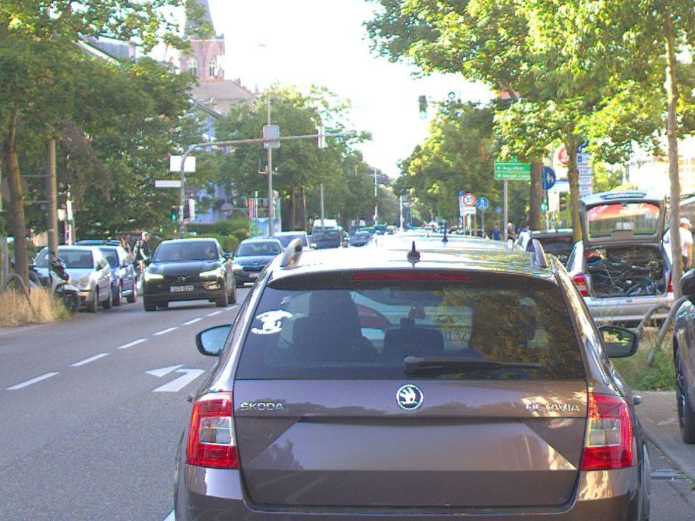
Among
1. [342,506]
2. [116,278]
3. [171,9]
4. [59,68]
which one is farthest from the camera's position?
[116,278]

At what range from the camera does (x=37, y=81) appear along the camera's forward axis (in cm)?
4409

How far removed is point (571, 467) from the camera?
809cm

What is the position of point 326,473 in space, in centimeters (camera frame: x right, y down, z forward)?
(-7, 71, 813)

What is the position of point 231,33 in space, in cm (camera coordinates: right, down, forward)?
(-223, -433, 4685)

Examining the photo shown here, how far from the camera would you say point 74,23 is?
45.7 metres

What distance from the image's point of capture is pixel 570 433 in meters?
8.10

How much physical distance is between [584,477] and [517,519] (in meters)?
0.27

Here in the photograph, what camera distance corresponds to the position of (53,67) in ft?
143

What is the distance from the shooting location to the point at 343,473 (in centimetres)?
811

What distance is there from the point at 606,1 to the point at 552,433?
1665 cm

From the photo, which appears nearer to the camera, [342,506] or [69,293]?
[342,506]

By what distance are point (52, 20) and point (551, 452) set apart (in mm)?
36805

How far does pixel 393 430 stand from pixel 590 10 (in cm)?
1703

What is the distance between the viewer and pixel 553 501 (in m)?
8.10

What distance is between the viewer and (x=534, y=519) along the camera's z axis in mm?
8058

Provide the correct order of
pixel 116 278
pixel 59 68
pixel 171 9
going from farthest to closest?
pixel 116 278
pixel 171 9
pixel 59 68

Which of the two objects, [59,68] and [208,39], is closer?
[59,68]

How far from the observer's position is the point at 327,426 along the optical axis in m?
8.06

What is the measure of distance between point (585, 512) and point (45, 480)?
7.32 m

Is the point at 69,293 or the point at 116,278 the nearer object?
the point at 69,293

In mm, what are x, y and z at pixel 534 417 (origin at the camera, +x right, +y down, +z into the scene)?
(619, 517, 8065)

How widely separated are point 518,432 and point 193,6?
37902 millimetres
